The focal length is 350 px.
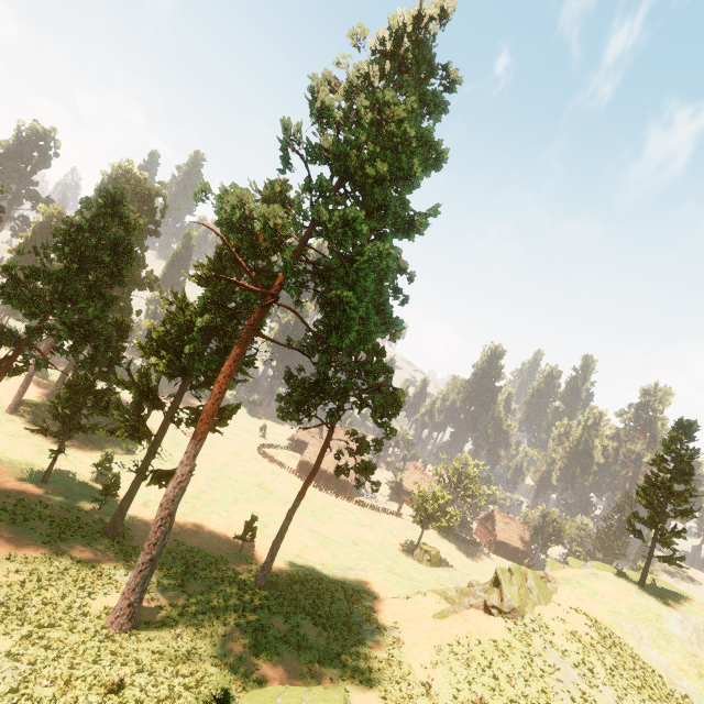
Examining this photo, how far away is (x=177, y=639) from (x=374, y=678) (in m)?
11.7

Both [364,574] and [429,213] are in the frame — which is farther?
[364,574]

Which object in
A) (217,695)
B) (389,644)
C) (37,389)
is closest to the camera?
(217,695)

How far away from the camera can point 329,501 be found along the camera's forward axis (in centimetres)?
6066

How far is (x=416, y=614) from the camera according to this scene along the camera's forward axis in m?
29.6

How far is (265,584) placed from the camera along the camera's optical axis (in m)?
29.1

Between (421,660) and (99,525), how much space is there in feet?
88.9

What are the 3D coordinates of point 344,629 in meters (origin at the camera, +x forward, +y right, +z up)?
(25.89, -0.53, -20.43)

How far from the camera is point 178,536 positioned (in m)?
33.2

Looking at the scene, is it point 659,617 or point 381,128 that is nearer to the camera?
point 381,128

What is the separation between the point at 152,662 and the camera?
1738 centimetres

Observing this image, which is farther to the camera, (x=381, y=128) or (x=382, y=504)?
(x=382, y=504)

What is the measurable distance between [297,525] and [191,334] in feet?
105

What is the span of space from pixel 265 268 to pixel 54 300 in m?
16.3

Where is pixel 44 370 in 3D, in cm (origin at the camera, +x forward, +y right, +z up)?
(6206, -5421, -320)

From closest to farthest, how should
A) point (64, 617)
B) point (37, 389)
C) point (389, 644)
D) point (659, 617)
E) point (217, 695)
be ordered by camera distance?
point (217, 695) < point (64, 617) < point (389, 644) < point (659, 617) < point (37, 389)

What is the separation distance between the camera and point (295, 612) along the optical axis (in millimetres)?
26422

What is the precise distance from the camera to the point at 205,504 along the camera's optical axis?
138 ft

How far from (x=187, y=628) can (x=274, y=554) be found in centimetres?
878

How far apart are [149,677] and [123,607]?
425cm

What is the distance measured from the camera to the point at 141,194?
55.2m

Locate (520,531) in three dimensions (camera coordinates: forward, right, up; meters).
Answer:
(76.50, 36.70, -39.09)

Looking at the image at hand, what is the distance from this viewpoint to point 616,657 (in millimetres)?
23406
